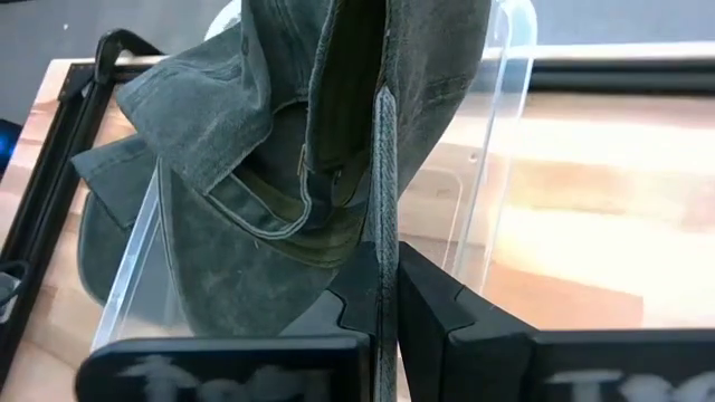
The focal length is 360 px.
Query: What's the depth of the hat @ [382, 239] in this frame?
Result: 4 inches from the camera.
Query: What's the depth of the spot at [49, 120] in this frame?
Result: 21 inches from the camera.
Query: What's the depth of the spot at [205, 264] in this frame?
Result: 8 inches from the camera.
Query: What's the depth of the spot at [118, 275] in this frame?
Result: 8 inches from the camera.
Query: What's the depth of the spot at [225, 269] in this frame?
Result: 7 inches from the camera.
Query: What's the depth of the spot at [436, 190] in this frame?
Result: 12 inches from the camera.
